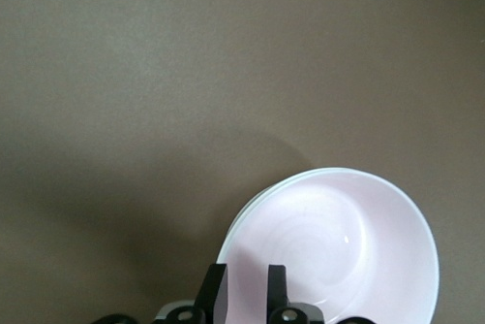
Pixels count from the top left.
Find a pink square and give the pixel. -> not found
